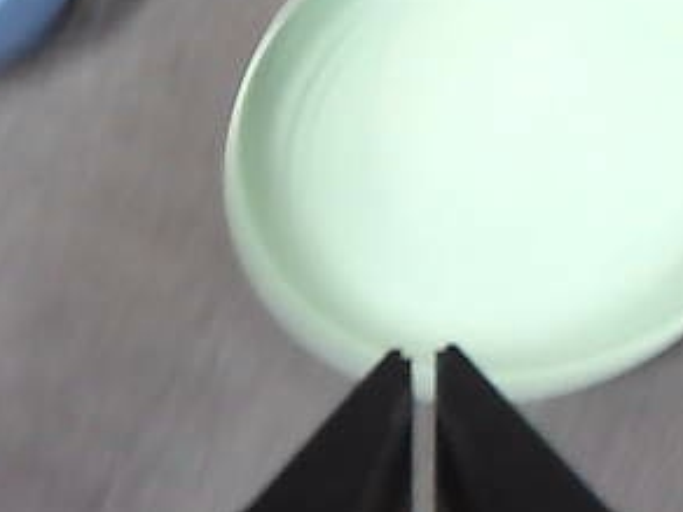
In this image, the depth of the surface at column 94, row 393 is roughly 16 in.
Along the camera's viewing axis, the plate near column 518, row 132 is 15 in out.
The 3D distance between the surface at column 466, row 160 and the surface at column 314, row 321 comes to 3 in.
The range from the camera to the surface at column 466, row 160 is 15 in.
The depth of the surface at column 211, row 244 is 16 in.
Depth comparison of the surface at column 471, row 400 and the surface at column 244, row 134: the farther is the surface at column 244, row 134.
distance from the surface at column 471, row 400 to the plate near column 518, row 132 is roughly 11 in
